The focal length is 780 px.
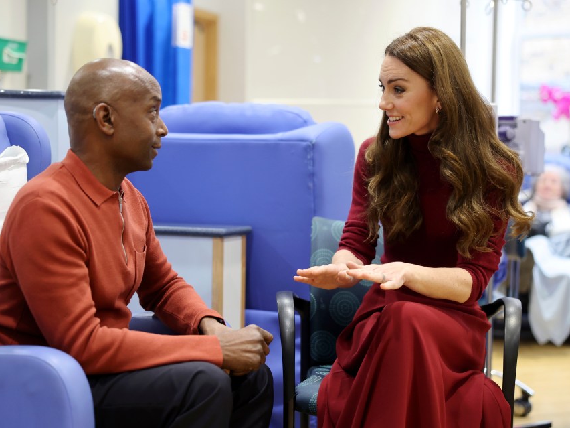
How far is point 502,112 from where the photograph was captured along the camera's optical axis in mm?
6777

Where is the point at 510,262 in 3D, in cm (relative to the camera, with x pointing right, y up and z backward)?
(115, -25, -397)

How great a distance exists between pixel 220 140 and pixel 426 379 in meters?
1.39

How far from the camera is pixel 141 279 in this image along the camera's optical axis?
1.78m

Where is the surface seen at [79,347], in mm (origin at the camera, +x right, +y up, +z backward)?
(-394, -257, -1487)

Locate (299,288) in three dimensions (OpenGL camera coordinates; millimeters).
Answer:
(52, -267, -2798)

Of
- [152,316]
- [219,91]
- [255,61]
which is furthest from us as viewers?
[219,91]

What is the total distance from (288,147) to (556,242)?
2.82m

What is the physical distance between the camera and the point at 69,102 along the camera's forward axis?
1.62 metres

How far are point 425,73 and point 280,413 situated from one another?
4.11 feet

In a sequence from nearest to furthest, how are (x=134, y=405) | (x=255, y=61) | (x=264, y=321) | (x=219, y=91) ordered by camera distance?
1. (x=134, y=405)
2. (x=264, y=321)
3. (x=255, y=61)
4. (x=219, y=91)

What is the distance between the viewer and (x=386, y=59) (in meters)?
2.07

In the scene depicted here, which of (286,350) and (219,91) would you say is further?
(219,91)

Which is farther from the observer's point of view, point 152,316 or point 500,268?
point 500,268

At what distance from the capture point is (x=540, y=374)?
13.3 feet

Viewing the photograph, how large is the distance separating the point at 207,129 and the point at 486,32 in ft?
15.3

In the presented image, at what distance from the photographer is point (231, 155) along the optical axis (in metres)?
2.85

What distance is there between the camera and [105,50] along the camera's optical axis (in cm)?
496

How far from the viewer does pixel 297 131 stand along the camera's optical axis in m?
2.82

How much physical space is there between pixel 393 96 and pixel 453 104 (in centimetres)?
16

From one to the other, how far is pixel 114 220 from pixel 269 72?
4527mm

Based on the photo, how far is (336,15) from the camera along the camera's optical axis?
20.1 ft

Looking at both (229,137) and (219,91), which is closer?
(229,137)
